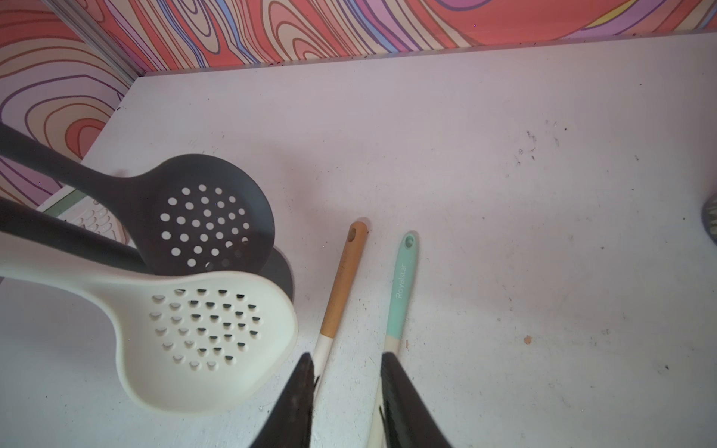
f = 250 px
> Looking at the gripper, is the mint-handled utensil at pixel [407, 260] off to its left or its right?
right
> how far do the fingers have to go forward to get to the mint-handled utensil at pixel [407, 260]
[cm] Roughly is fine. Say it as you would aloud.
eighteen centimetres
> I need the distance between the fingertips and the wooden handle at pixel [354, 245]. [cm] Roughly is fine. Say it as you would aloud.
twenty centimetres
